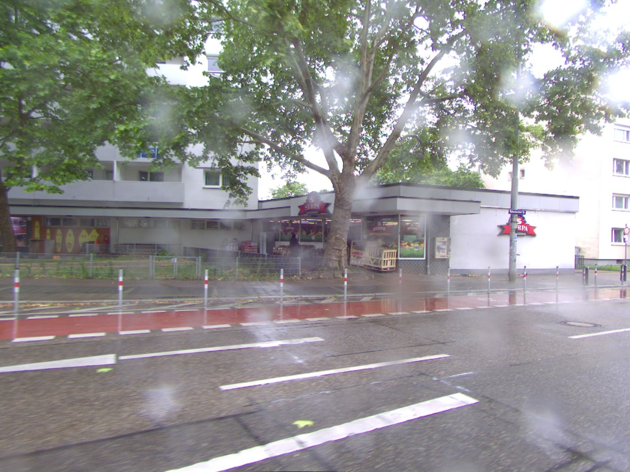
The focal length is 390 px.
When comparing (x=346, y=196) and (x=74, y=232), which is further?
(x=74, y=232)

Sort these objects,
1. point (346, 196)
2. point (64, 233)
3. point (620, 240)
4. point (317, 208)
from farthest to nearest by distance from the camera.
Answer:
point (620, 240)
point (64, 233)
point (317, 208)
point (346, 196)

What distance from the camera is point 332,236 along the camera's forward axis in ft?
53.8

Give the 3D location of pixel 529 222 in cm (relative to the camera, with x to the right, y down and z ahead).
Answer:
(1201, -70, 2220)

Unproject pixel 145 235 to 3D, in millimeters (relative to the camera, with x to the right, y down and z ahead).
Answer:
(-12355, -14, 27931)

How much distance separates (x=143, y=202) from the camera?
27943 mm

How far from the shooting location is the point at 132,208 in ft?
85.6

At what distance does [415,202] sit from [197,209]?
1563cm

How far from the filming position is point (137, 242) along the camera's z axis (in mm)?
27418

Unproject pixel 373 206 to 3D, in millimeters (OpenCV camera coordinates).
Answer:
(2682, -1279, 17791)

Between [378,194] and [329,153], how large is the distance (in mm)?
3563

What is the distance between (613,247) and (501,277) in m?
22.3

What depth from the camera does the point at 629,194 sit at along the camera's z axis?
111ft

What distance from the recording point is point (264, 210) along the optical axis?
81.5 ft

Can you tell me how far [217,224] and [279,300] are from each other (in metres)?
19.4

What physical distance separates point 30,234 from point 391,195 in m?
25.8

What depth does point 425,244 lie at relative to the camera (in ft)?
65.1

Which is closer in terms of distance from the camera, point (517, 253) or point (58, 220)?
point (517, 253)

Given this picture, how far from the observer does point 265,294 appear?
36.5 feet

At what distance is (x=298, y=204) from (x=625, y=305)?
584 inches

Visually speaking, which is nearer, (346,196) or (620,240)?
(346,196)

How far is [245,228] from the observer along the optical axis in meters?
28.6

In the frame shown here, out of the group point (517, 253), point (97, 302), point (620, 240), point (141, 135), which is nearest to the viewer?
point (97, 302)
